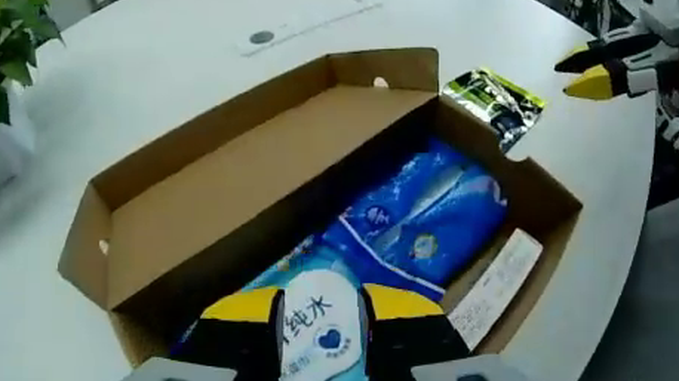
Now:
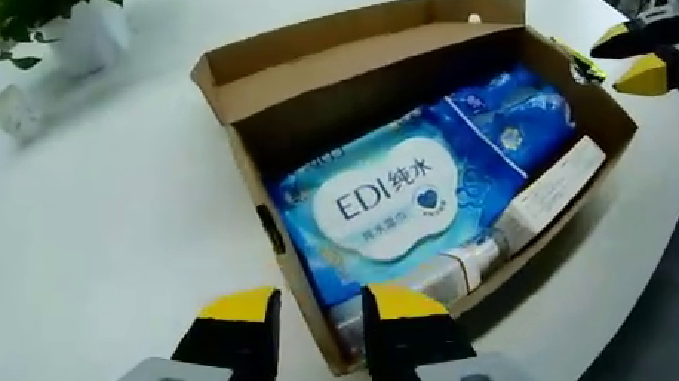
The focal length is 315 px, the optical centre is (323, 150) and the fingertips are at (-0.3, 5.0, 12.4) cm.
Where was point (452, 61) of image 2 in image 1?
[352, 164]
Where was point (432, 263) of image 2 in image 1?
out of view
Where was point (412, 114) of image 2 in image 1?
[304, 246]
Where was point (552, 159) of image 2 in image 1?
[479, 253]
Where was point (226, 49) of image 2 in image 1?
[108, 172]
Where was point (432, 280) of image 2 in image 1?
out of view
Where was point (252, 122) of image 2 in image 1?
[135, 298]
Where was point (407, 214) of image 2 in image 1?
[310, 358]
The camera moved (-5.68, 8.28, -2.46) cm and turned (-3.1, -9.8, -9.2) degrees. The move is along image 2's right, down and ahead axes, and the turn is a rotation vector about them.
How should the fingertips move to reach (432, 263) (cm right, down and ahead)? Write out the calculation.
Same point in image 1: out of view, so can't triangulate
Depth by eye ≈ 17.0 cm
Right of the camera ≈ 6.4 cm
Down from the camera ≈ 6.7 cm
From the fingertips = (right, down, depth) - fingertips = (6.4, 6.7, 17.0) - (-0.3, 5.0, 12.4) = (6.7, 1.7, 4.6) cm
Between the fingers? no
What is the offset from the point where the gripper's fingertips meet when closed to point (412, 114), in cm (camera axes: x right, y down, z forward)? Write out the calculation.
Same point in image 1: (304, 246)
Lens distortion: small
With the camera's turn undone = (304, 246) rotated by (3.1, 9.8, 9.2) degrees = (344, 228)
Parallax in y = 228 - 114 = 114 px
Pixels from centre = 228 - 150 = 78 px
Depth = (focal length * move down - pixels from centre * move ahead) / parallax = (315 * 8.28 - 78 * (-2.46)) / 114 = (2608.2 - (-191.88)) / 114 = 2800.08 / 114 = 24.6 cm
Right of the camera ≈ 7.2 cm
Down from the camera ≈ -2.8 cm
From the fingertips = (right, down, depth) - fingertips = (7.2, -2.8, 24.6) - (-0.3, 5.0, 12.4) = (7.5, -7.8, 12.2) cm
Between the fingers? no
